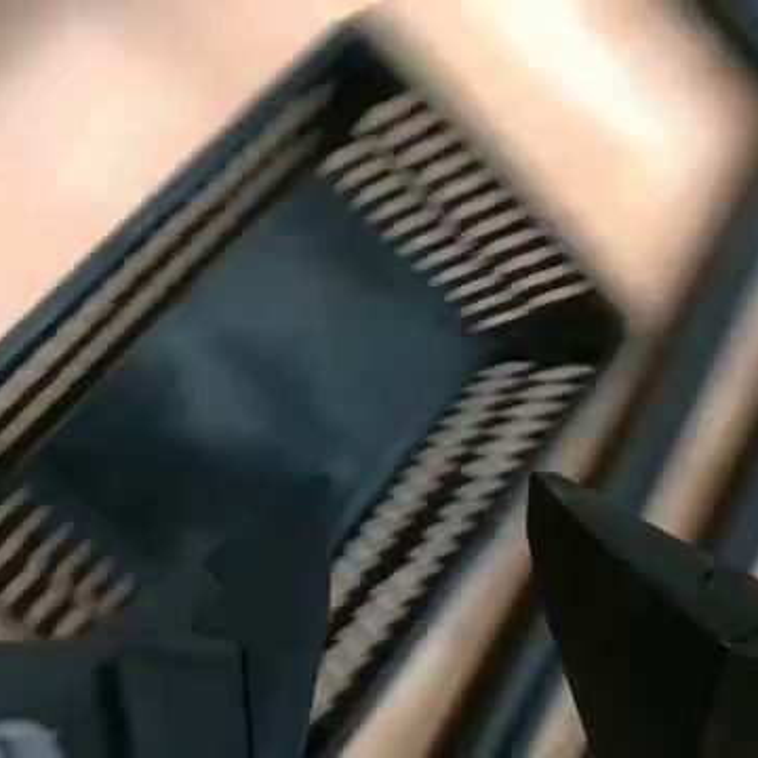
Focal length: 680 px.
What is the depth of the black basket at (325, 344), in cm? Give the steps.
Real size ≈ 14.4 cm
Edges: (99, 248), (445, 593)
Size in pixels = sqrt((445 - 99)^2 + (593 - 248)^2) = 489 px
Depth = focal length * real size / size in pixels = 680 * 14.4 / 489 = 20.0 cm
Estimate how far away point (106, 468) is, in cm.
18.0
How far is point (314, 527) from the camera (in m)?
0.084
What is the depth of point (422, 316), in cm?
21.4
